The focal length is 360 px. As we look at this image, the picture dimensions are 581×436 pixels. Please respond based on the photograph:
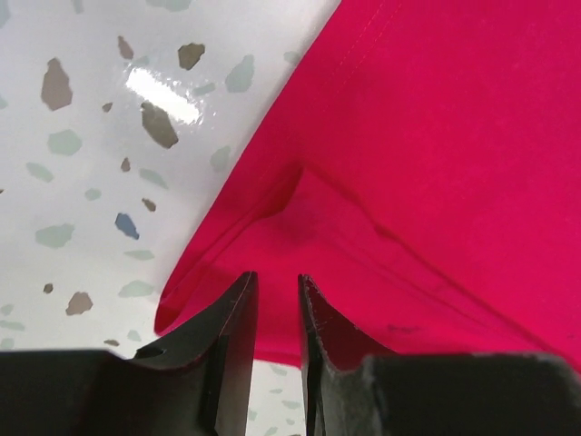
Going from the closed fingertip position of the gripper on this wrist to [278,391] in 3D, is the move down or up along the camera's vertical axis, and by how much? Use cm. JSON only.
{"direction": "down", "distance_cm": 9.5}

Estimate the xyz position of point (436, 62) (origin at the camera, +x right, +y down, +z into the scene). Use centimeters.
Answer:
(5.9, -6.7, 14.9)

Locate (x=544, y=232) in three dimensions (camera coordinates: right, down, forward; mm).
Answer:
(137, 6, 193)

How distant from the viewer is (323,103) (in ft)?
0.51

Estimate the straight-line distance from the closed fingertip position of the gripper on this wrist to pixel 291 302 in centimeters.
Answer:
6.1

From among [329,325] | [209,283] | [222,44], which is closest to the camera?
[329,325]

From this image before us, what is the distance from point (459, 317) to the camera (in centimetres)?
21.8

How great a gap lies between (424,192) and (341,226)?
4.5 cm

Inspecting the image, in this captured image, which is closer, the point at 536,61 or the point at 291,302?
the point at 536,61

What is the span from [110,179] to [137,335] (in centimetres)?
10.2

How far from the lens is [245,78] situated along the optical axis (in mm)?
148

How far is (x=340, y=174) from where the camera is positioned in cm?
17.0

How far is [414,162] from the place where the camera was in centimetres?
16.9

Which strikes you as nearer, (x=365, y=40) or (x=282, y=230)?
(x=365, y=40)

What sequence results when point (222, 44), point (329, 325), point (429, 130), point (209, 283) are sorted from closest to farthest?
point (329, 325)
point (222, 44)
point (429, 130)
point (209, 283)

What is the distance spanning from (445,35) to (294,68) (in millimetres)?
63

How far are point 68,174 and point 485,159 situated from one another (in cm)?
19.9

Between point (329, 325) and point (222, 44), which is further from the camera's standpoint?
point (222, 44)

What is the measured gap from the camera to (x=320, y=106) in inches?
6.11

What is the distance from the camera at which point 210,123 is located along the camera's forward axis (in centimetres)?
15.7

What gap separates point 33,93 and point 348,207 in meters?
0.15

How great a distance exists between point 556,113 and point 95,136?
0.690 feet

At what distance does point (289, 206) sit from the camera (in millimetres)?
173

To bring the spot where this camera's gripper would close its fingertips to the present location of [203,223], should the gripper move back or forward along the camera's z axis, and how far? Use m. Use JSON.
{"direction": "forward", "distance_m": 0.030}

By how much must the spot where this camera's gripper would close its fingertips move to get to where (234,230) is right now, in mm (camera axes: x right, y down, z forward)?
(-23, -20, 32)

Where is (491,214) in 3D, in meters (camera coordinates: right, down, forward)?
(0.103, -0.003, 0.186)

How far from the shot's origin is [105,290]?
19.7 cm
